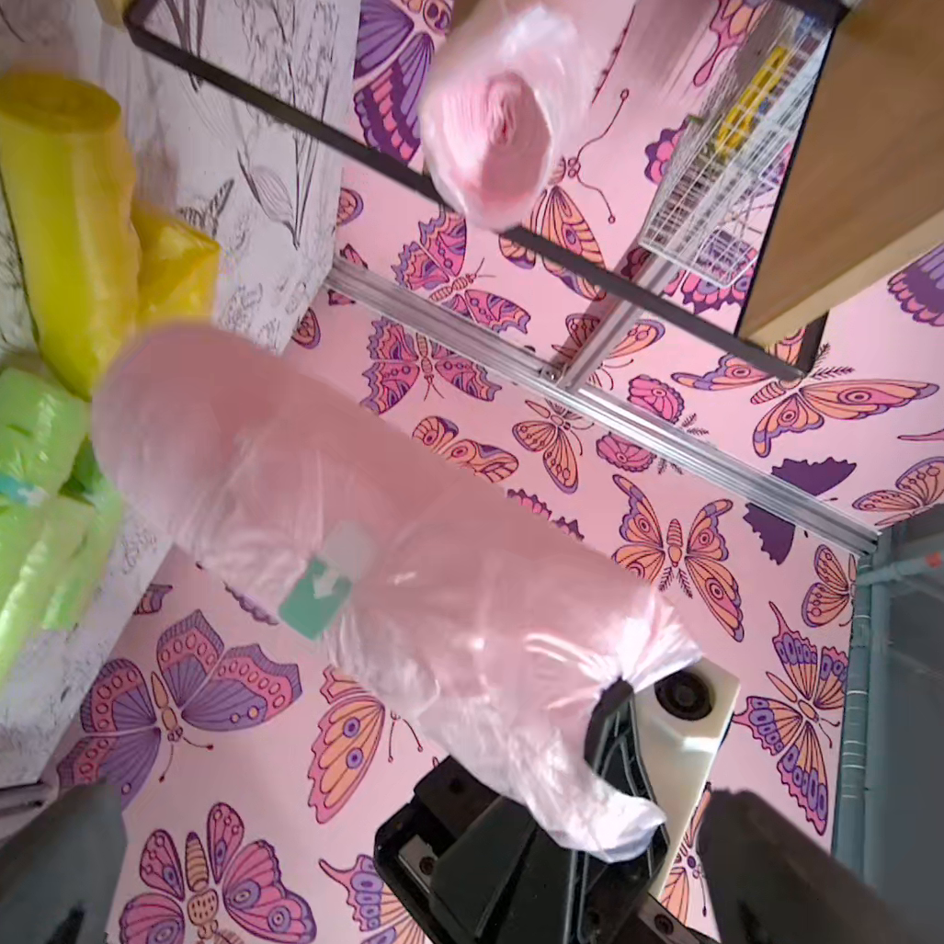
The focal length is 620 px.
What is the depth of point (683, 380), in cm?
89.9
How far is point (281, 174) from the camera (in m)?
0.590
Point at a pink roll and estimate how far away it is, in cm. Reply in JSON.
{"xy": [521, 60], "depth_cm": 16.9}
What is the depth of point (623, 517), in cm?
94.5
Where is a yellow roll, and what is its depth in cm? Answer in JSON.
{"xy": [55, 118], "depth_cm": 24.8}
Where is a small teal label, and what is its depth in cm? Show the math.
Position in the image: (319, 581)
Edge pixels: (295, 630), (335, 568)
Size in the image = sqrt((335 - 295)^2 + (630 - 568)^2) = 74 px
Actual size ≈ 1.7 cm
Distance from the camera = focal length * actual size / size in the image = 620 * 1.7 / 74 = 14.2 cm
